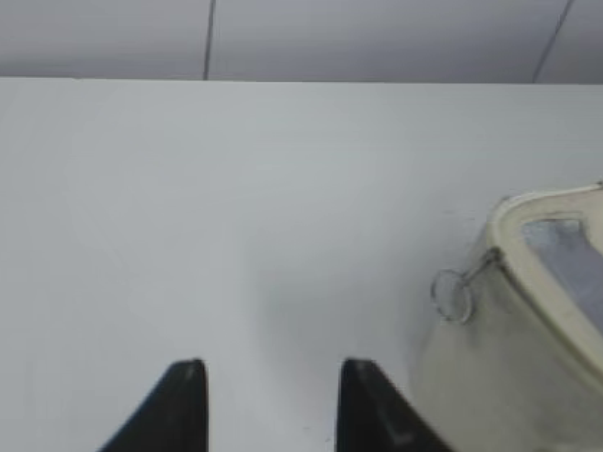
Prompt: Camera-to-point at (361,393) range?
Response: 10.4cm

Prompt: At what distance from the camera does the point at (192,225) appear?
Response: 52.6cm

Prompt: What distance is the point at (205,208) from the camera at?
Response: 54.2cm

